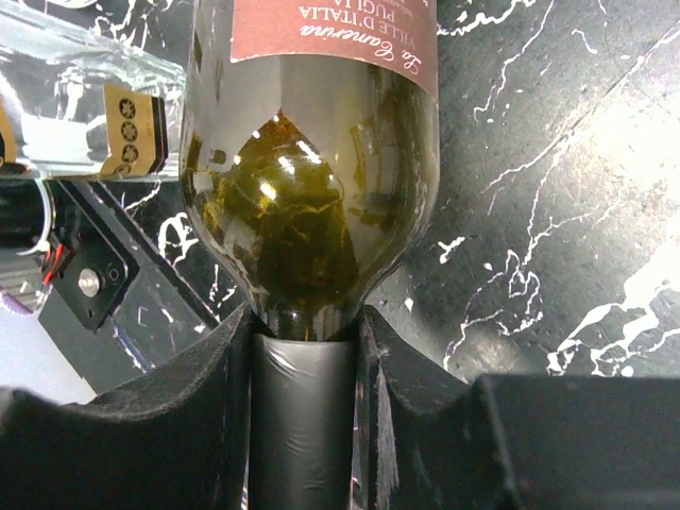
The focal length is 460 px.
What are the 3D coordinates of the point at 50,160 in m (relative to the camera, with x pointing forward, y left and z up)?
(0.184, 0.118, 0.038)

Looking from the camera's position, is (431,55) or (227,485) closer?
(227,485)

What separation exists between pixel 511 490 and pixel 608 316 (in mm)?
189

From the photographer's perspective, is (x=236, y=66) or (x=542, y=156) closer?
(x=236, y=66)

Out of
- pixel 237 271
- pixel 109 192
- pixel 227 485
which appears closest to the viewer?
pixel 227 485

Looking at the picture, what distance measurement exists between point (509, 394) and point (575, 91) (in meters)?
0.20

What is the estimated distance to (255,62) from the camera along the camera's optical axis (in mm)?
107

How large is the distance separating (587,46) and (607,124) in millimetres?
33

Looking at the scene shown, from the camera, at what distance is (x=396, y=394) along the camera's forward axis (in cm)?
7.6

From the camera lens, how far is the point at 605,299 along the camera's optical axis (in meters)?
0.20

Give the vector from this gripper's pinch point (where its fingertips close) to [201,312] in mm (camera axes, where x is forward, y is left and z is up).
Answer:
(144, 78, -18)

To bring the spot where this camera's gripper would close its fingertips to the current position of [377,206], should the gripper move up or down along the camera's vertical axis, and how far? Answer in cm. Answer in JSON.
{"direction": "up", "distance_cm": 3.1}

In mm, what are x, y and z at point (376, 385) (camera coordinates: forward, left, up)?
(95, -7, -27)

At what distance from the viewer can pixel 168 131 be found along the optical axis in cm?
23.6

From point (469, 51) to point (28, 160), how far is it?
0.19m

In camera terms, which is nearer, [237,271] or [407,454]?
[407,454]

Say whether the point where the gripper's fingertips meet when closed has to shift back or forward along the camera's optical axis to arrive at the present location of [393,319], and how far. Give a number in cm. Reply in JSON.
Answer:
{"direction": "forward", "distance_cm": 8.9}

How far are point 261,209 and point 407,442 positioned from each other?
0.06m

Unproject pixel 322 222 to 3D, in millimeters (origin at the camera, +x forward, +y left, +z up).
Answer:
(108, 4, 8)

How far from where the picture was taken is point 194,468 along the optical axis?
0.236 ft

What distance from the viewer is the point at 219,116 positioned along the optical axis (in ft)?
0.36

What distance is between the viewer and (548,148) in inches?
7.88

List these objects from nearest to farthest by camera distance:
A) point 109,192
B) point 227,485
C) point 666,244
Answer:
point 227,485 → point 666,244 → point 109,192

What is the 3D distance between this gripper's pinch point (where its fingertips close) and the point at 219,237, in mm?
45

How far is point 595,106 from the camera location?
0.19 meters

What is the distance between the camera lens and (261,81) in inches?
4.19
